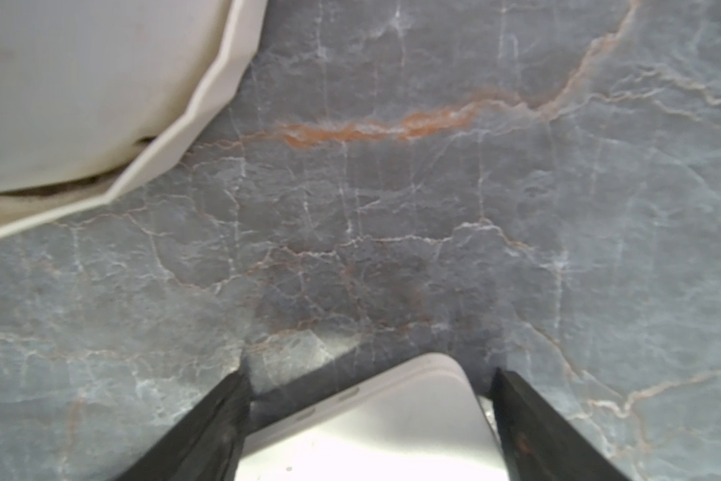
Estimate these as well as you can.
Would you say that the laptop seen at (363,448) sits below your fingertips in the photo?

yes

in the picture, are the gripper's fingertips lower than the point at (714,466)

no

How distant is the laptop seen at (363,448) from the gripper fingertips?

1.4 cm

